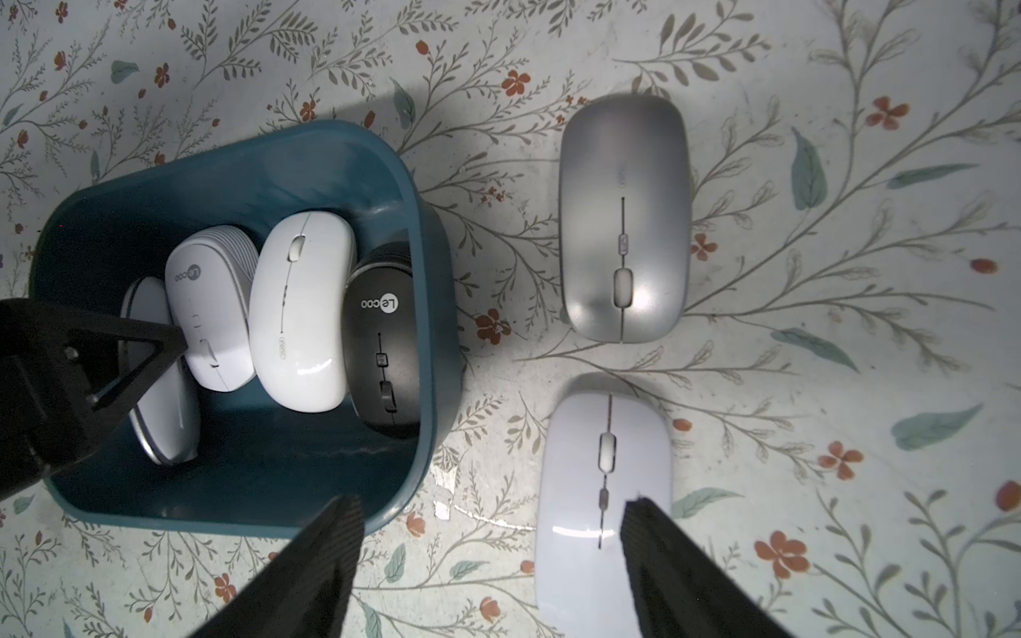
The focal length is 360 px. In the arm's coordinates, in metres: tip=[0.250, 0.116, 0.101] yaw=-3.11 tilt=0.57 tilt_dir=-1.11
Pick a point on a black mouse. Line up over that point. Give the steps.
Black mouse: at (377, 313)
Spot straight below the gripper: (545, 425)
Error right in the image ≈ -0.078 m
Error up in the image ≈ 0.054 m
Image right, in the arm's axes = (cos(yaw), sin(yaw)) = (cos(-3.11), sin(-3.11)) = (-1.000, -0.032)
Image up, in the arm's axes = (-sin(yaw), cos(yaw)) = (0.032, -1.000)
Move = error right × image right + error up × image up = -0.078 × (-1.000, -0.032) + 0.054 × (0.032, -1.000) = (0.080, -0.052) m
Target = tip + move = (0.250, 0.116) + (0.080, -0.052) = (0.330, 0.064) m
Distance to move = √(0.080² + (-0.052)²) = 0.095 m
Lined up before moving (within 0.02 m)? 0.095 ≥ 0.02, so no
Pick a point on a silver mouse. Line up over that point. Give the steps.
Silver mouse: at (625, 176)
Spot straight below the gripper: (545, 425)
Error right in the image ≈ 0.038 m
Error up in the image ≈ 0.110 m
Image right, in the arm's axes = (cos(yaw), sin(yaw)) = (cos(-3.11), sin(-3.11)) = (-1.000, -0.032)
Image up, in the arm's axes = (-sin(yaw), cos(yaw)) = (0.032, -1.000)
Move = error right × image right + error up × image up = 0.038 × (-1.000, -0.032) + 0.110 × (0.032, -1.000) = (-0.034, -0.111) m
Target = tip + move = (0.250, 0.116) + (-0.034, -0.111) = (0.216, 0.005) m
Distance to move = √((-0.034)² + (-0.111)²) = 0.116 m
Lined up before moving (within 0.02 m)? 0.116 ≥ 0.02, so no
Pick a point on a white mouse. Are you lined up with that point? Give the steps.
White mouse: at (306, 258)
Spot straight below the gripper: (545, 425)
Error right in the image ≈ -0.126 m
Error up in the image ≈ 0.082 m
Image right, in the arm's axes = (cos(yaw), sin(yaw)) = (cos(-3.11), sin(-3.11)) = (-1.000, -0.032)
Image up, in the arm's axes = (-sin(yaw), cos(yaw)) = (0.032, -1.000)
Move = error right × image right + error up × image up = -0.126 × (-1.000, -0.032) + 0.082 × (0.032, -1.000) = (0.129, -0.078) m
Target = tip + move = (0.250, 0.116) + (0.129, -0.078) = (0.379, 0.038) m
Distance to move = √(0.129² + (-0.078)²) = 0.151 m
Lined up (within 0.02 m)? 0.151 ≥ 0.02, so no
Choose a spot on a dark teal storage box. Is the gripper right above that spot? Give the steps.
Dark teal storage box: at (278, 459)
Spot straight below the gripper: (545, 425)
Error right in the image ≈ -0.165 m
Error up in the image ≈ -0.029 m
Image right, in the arm's axes = (cos(yaw), sin(yaw)) = (cos(-3.11), sin(-3.11)) = (-1.000, -0.032)
Image up, in the arm's axes = (-sin(yaw), cos(yaw)) = (0.032, -1.000)
Move = error right × image right + error up × image up = -0.165 × (-1.000, -0.032) + (-0.029) × (0.032, -1.000) = (0.164, 0.034) m
Target = tip + move = (0.250, 0.116) + (0.164, 0.034) = (0.414, 0.150) m
Distance to move = √(0.164² + 0.034²) = 0.167 m
Lined up (within 0.02 m)? 0.167 ≥ 0.02, so no
